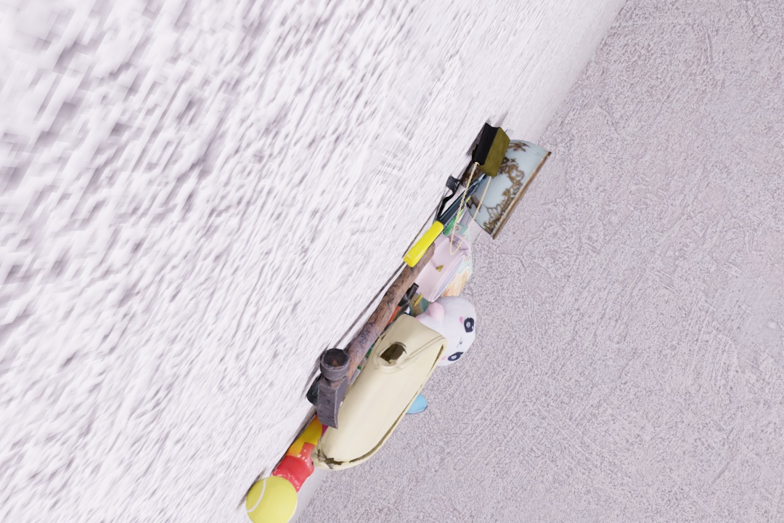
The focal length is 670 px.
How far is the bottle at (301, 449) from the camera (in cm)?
102.3
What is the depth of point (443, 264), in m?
1.298
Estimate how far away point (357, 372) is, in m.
1.100
